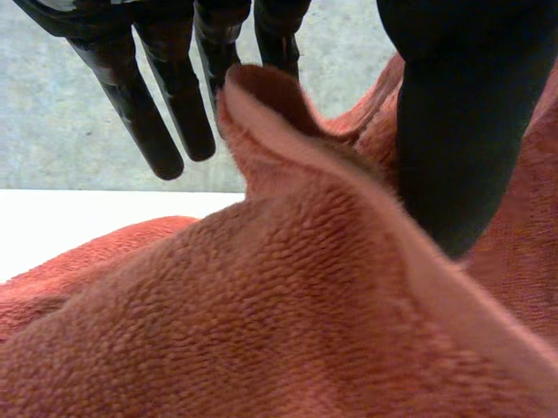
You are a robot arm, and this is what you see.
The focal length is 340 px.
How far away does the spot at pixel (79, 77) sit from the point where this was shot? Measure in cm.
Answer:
Approx. 56.1 centimeters
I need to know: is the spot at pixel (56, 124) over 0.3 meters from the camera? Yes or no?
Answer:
Yes
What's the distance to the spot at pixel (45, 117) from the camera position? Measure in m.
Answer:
Approx. 0.563 meters
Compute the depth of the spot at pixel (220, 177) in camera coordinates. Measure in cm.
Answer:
Approx. 65.9 centimeters
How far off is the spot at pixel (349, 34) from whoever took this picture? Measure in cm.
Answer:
Approx. 65.8 centimeters
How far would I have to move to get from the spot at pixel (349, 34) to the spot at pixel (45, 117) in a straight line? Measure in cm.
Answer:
Approx. 56.3 centimeters
